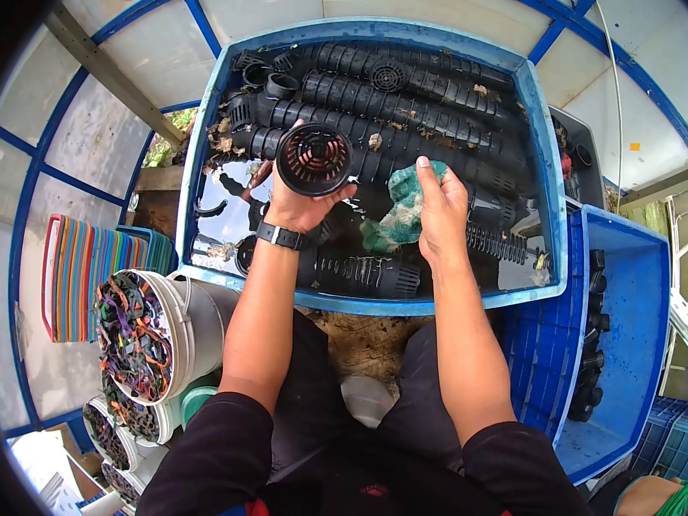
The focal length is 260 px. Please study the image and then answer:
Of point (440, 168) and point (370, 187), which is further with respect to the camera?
point (370, 187)

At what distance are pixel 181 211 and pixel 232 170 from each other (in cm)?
13.3

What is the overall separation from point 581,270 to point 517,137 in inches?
14.10

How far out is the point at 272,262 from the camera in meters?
0.32

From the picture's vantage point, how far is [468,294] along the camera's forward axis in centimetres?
28.7

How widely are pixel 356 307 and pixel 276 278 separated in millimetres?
158

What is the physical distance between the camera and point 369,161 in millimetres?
448

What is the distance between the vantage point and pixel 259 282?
1.027ft

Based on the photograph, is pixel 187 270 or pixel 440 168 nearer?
pixel 440 168

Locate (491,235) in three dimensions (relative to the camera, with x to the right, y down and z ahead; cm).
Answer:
(27.1, -4.3, 43.1)

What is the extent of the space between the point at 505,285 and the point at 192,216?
62.5 centimetres

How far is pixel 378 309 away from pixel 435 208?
0.666 ft

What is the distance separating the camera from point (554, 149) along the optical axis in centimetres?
39.5

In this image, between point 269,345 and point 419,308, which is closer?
point 269,345

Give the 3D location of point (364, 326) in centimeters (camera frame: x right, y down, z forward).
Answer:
(6.7, 22.8, 85.3)

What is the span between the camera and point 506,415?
25.8 centimetres

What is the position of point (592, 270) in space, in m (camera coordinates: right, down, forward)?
(0.968, 0.045, 0.688)

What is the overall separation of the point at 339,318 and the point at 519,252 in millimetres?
605

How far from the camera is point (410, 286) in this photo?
1.427 feet

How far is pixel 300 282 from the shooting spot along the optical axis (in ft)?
1.49

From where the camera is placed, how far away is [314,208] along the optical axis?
0.34 meters
